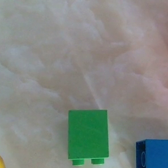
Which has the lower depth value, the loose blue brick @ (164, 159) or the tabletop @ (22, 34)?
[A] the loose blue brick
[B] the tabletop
A
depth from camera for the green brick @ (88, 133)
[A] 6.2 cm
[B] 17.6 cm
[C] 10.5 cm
B
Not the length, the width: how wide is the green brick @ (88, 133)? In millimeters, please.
31 mm
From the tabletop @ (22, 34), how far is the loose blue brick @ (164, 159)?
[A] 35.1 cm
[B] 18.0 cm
B
